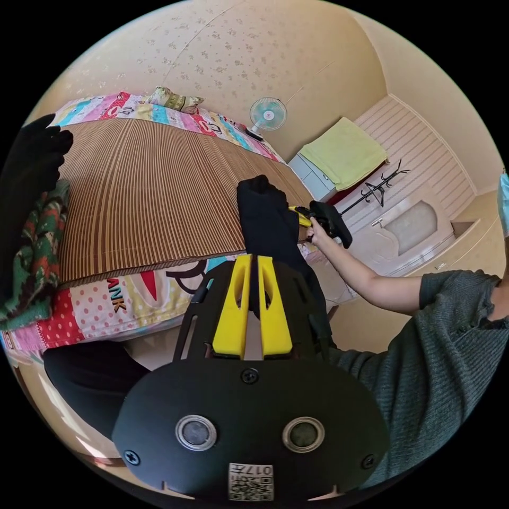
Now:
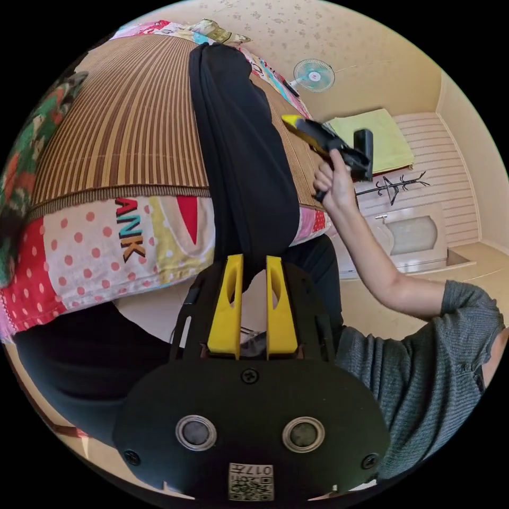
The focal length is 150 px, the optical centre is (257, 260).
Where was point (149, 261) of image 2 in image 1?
[129, 312]
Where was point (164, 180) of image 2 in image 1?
[131, 264]
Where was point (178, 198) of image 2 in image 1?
[142, 274]
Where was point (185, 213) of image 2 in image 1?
[147, 282]
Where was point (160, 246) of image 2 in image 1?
[134, 303]
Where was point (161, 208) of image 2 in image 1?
[131, 281]
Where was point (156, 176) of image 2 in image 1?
[126, 263]
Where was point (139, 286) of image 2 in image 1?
[126, 327]
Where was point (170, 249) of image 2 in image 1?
[140, 305]
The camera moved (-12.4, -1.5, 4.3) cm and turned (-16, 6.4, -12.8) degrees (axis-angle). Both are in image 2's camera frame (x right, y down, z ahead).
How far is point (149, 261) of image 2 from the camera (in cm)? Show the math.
Same point in image 1: (129, 312)
Lens distortion: too large to triangulate
Depth by eye ≈ 11.3 cm
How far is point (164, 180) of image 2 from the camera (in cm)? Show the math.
Same point in image 1: (131, 264)
Lens distortion: too large to triangulate
Depth by eye ≈ 11.1 cm
